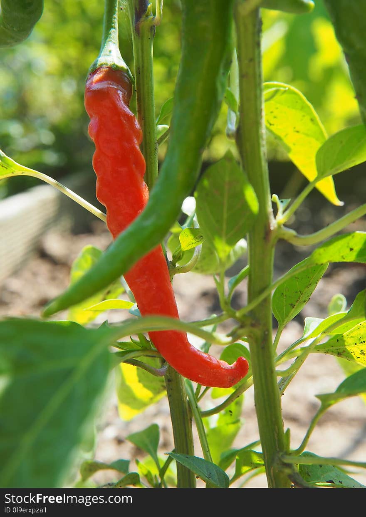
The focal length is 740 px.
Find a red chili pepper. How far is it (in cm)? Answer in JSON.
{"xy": [123, 211], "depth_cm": 26.0}
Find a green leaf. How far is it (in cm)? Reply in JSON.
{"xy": [297, 132], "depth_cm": 26.5}
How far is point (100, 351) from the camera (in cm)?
19.9
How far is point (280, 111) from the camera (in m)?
0.262
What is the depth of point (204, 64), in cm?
21.3
